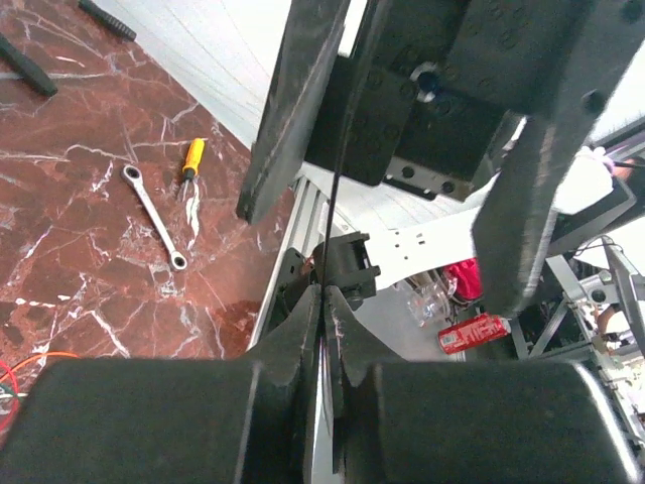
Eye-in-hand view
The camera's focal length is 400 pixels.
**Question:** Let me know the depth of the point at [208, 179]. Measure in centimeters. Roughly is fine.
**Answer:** Maybe 56cm.

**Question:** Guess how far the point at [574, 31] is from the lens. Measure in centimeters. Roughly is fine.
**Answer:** That's 13cm.

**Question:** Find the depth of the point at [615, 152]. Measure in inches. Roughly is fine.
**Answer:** 26in, roughly.

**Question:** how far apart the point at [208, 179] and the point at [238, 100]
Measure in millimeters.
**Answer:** It comes to 206mm.

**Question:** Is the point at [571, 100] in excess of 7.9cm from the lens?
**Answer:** Yes.

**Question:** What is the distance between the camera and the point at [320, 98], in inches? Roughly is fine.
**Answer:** Its depth is about 6in.

